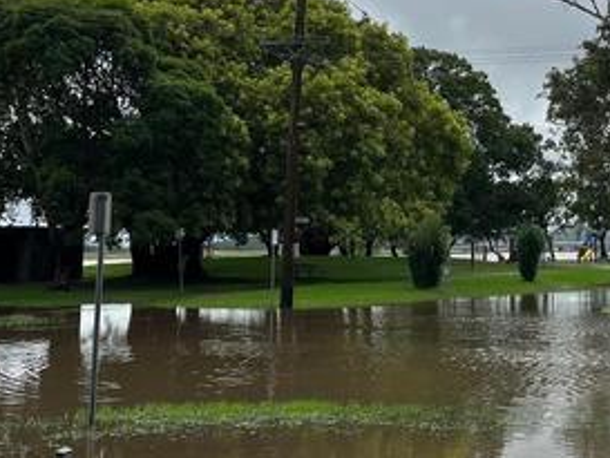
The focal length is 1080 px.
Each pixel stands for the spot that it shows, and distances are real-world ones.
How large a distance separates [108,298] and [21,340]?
1683 centimetres

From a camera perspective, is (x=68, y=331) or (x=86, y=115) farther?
(x=86, y=115)

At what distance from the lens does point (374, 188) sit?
4569 centimetres

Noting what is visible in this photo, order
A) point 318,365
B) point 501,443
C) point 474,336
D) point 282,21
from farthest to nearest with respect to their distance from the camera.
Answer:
point 282,21
point 474,336
point 318,365
point 501,443

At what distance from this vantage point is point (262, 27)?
4807cm

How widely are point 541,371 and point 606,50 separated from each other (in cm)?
2640

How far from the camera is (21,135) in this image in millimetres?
40954

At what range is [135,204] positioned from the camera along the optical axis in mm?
38880

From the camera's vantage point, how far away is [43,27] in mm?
38407

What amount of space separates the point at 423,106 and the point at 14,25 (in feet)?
63.9

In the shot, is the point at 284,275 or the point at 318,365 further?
the point at 284,275

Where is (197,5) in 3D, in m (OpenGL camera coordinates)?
(-4.51, 9.62, -48.49)

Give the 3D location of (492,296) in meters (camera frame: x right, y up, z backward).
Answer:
(7.35, -2.62, -41.99)

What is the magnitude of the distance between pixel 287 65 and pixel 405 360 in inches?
1220

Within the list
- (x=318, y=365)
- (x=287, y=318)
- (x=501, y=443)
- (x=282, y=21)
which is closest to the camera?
(x=501, y=443)

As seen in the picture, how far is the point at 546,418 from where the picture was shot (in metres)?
11.6

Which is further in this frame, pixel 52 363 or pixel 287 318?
pixel 287 318

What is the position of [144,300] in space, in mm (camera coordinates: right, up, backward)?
(-5505, -2511, -38810)

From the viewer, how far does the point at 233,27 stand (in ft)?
155

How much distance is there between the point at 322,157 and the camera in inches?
1694

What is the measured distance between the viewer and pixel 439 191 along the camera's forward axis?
174 ft

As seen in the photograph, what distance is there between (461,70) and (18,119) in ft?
142

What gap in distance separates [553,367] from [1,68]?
26.8 meters
